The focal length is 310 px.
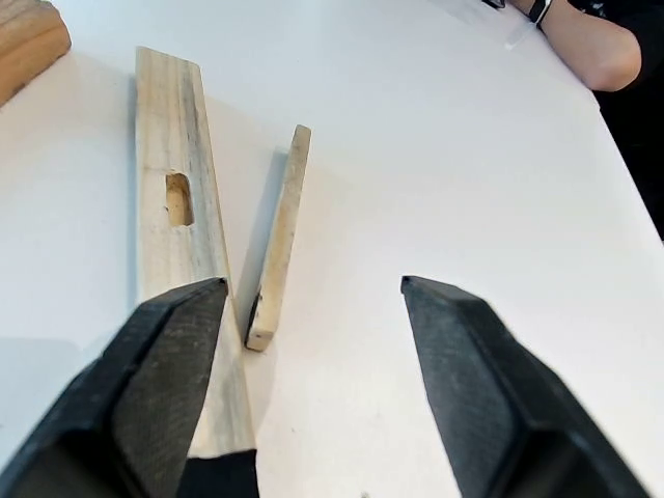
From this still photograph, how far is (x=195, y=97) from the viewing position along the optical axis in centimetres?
18.1

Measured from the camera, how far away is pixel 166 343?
6.6cm

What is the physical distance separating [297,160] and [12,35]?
15.1cm

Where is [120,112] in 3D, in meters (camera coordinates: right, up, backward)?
(-0.118, 0.090, -0.183)

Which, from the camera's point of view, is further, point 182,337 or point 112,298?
point 112,298

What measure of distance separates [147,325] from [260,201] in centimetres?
12.8

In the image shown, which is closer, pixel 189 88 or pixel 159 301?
pixel 159 301

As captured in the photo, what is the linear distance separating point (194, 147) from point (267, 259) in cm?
7.2

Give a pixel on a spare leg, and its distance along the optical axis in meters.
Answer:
(278, 244), 0.157 meters

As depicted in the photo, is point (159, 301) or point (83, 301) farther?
point (83, 301)

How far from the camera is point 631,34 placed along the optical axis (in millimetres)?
482

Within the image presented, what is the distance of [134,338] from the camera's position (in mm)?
62

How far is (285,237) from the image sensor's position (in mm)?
160

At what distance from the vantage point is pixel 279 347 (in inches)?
5.73

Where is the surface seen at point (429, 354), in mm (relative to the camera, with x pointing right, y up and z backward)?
(28, -23, -83)

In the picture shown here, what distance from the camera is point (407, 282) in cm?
9.7

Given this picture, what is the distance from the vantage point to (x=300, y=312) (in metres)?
0.16

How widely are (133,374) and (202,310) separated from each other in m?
0.03
